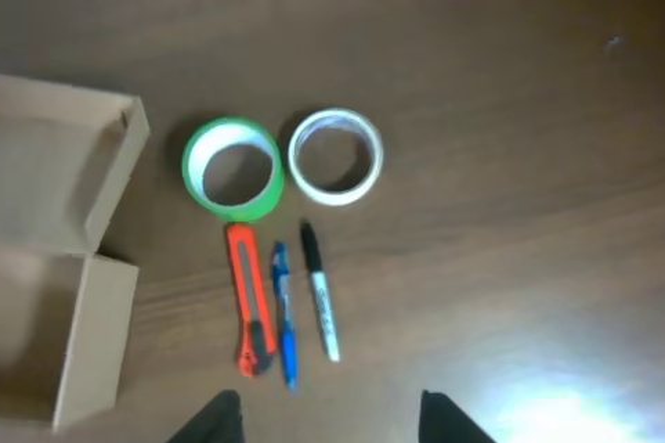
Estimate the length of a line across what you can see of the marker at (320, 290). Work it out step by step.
True size ≈ 14.3 cm
Endpoints: (305, 221), (336, 362)
Size in pixels = sqrt((336 - 305)^2 + (362 - 221)^2) = 144 px
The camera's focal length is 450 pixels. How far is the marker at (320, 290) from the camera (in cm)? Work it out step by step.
Distance = focal length * true size / size in pixels = 450 * 14.3 / 144 = 44.7 cm
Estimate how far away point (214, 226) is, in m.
0.46
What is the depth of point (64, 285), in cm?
44.4
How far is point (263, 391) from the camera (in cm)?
43.9
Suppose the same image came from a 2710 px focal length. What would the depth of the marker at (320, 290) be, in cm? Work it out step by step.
Distance = focal length * true size / size in pixels = 2710 * 14.3 / 144 = 269.1 cm
